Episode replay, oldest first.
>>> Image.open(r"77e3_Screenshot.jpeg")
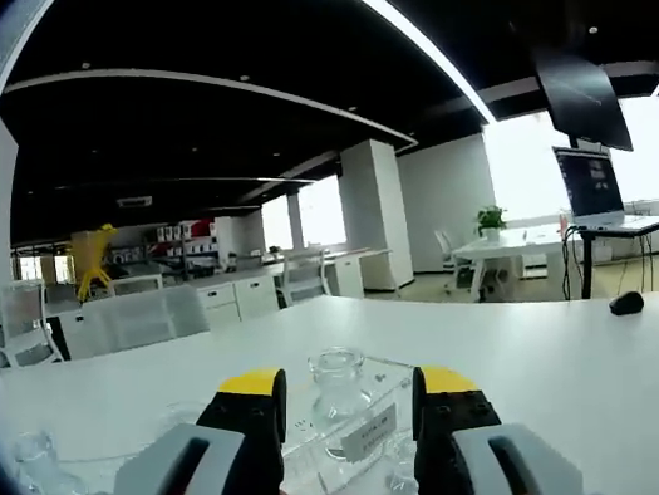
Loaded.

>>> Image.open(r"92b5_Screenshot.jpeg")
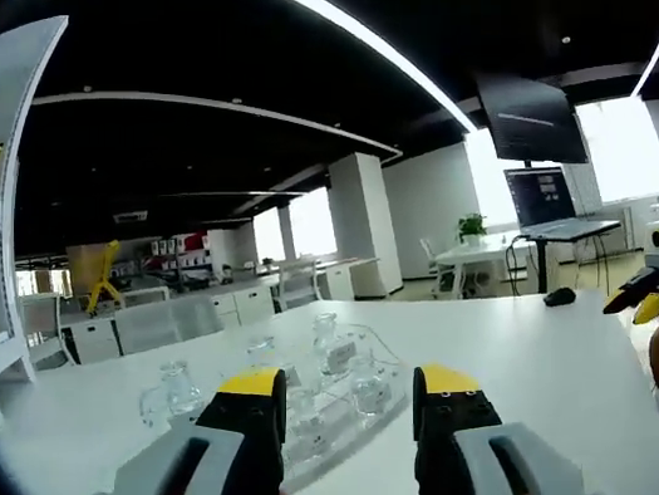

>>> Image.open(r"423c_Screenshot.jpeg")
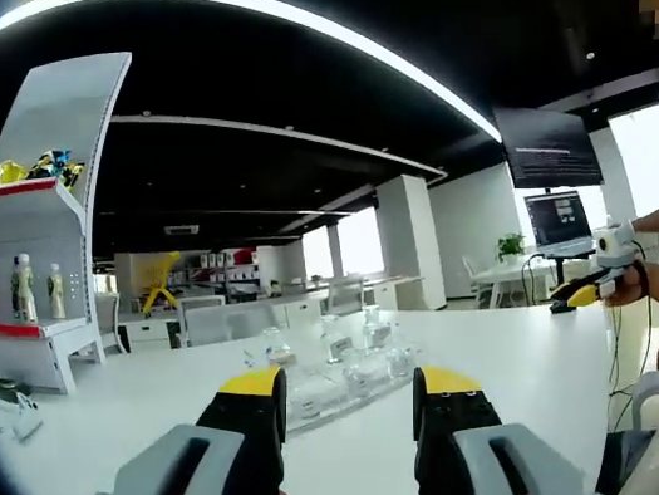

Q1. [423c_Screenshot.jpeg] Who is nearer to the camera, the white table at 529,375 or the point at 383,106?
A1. the white table at 529,375

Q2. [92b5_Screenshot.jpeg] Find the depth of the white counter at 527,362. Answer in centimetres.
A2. 32 cm

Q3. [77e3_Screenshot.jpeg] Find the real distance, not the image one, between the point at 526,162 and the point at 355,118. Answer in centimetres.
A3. 297 cm

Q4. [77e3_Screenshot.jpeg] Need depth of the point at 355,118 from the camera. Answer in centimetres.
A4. 344 cm

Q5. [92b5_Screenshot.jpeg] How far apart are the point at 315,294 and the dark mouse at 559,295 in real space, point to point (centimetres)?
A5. 253 cm

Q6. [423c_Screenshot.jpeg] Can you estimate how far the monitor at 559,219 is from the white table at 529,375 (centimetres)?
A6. 84 cm

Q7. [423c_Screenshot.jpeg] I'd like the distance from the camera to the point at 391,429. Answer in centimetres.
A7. 31 cm

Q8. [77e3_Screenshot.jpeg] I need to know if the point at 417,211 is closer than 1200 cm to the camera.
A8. yes

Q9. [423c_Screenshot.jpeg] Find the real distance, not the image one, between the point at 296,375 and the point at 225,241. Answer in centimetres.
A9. 608 cm

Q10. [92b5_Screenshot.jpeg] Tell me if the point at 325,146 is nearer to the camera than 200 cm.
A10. no

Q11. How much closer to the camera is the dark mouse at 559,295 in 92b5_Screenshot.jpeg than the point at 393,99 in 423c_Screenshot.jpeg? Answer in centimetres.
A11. 226 cm

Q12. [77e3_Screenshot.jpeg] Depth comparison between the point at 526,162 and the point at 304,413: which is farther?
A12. the point at 526,162

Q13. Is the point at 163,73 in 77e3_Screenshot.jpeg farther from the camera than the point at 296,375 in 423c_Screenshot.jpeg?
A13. yes

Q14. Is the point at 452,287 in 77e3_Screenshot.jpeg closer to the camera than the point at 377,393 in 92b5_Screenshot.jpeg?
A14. no

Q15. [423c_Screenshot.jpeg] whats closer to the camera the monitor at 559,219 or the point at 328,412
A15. the point at 328,412

